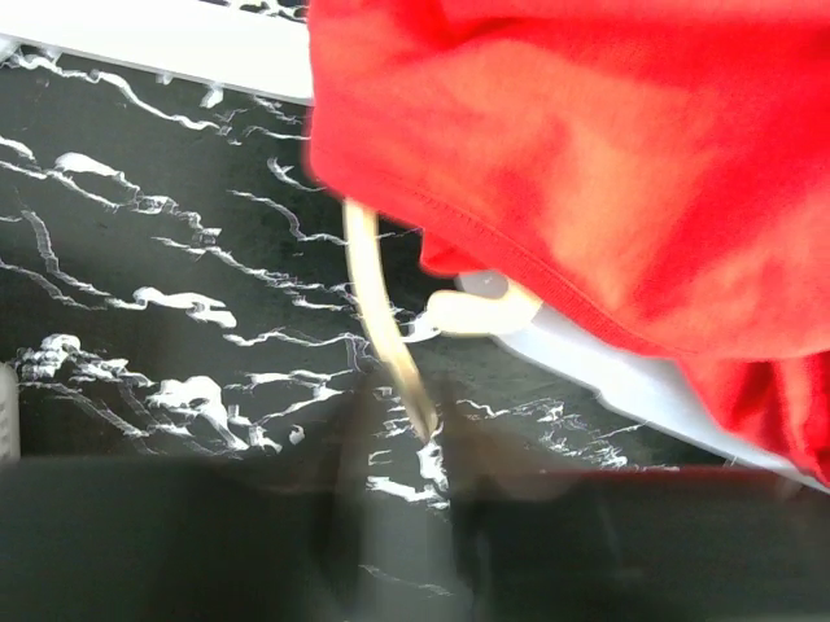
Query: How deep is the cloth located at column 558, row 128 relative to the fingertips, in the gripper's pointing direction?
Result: The forward offset of the cloth located at column 558, row 128 from the gripper's fingertips along the gripper's pointing direction is 6 mm.
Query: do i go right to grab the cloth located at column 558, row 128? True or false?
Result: true
